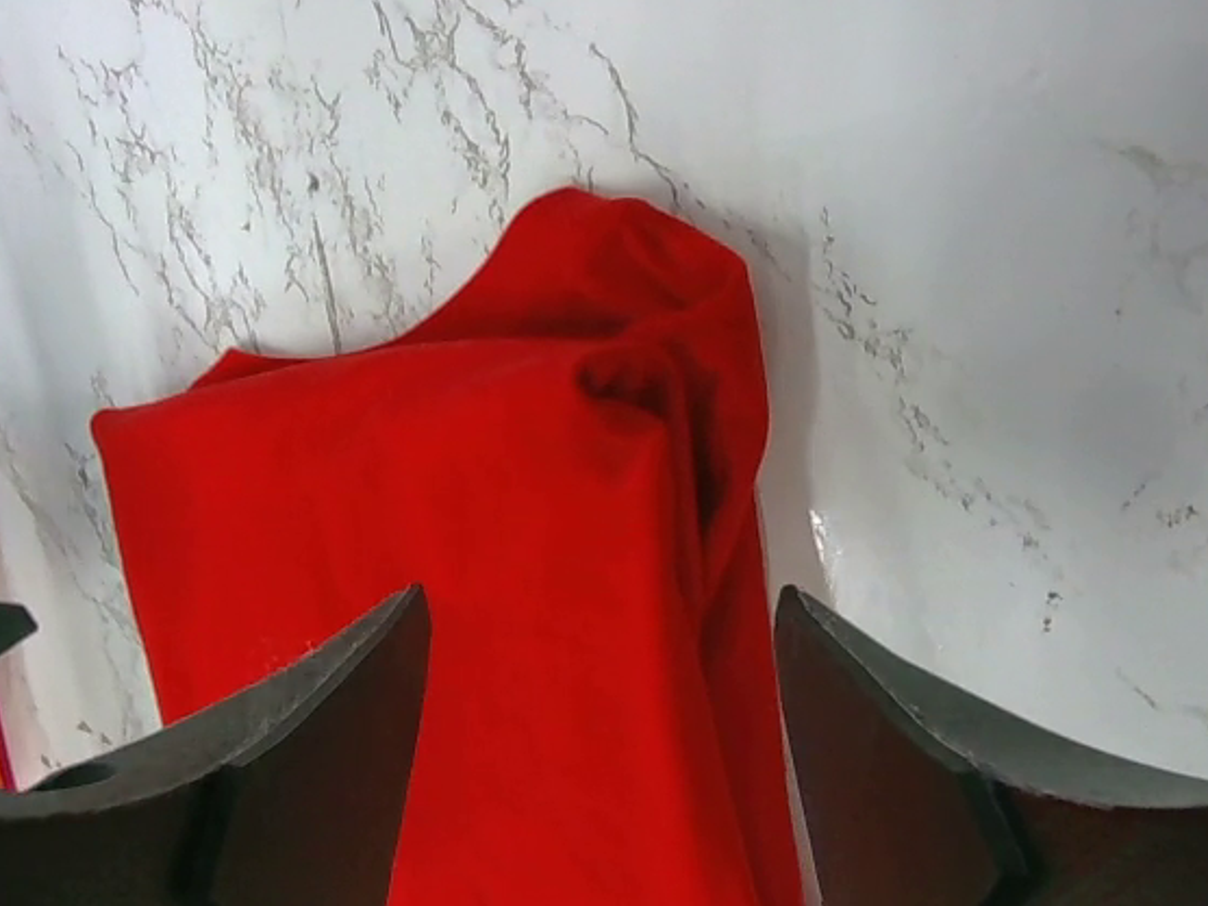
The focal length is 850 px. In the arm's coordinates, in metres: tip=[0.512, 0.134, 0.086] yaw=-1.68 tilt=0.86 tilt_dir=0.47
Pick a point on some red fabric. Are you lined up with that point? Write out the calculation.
Red fabric: pixel (531, 872)
Going straight down, the gripper lands at: (720, 555)
Gap right in the picture ≈ -0.057 m
Gap up in the picture ≈ -0.100 m
Picture right, in the arm's axes = (cos(yaw), sin(yaw)) = (cos(-1.68), sin(-1.68)) = (-0.109, -0.994)
Picture up, in the arm's axes = (-sin(yaw), cos(yaw)) = (0.994, -0.109)
Move = gap right × picture right + gap up × picture up = -0.057 × (-0.109, -0.994) + (-0.100) × (0.994, -0.109) = (-0.093, 0.068) m
Goal = tip + move = (0.512, 0.134) + (-0.093, 0.068) = (0.419, 0.202) m
Distance to move = √((-0.093)² + 0.068²) = 0.115 m
Lined up (within 0.02 m)? 0.115 ≥ 0.02, so no
